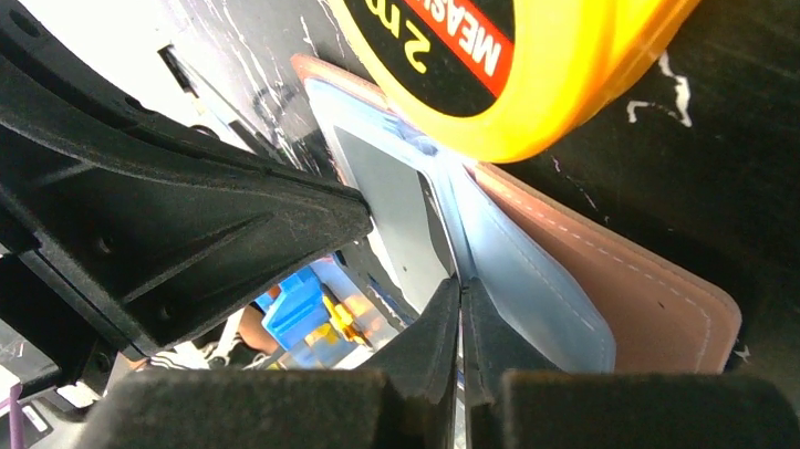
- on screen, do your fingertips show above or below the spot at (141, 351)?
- above
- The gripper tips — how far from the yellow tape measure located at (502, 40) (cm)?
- 10.7 centimetres
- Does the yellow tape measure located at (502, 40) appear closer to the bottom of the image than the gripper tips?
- no
